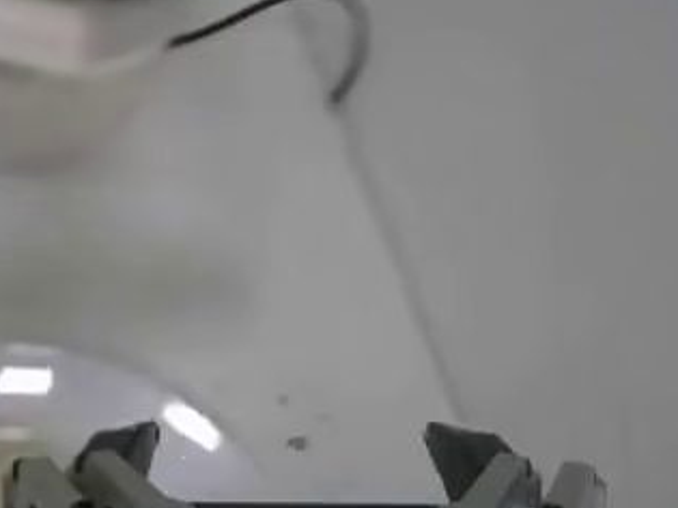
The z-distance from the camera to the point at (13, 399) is 31.7cm.
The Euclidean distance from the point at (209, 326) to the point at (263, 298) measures 4.3cm.
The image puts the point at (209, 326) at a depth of 39.6cm.
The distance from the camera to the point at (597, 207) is 48.3cm.
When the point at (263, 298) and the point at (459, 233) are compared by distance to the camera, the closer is the point at (263, 298).
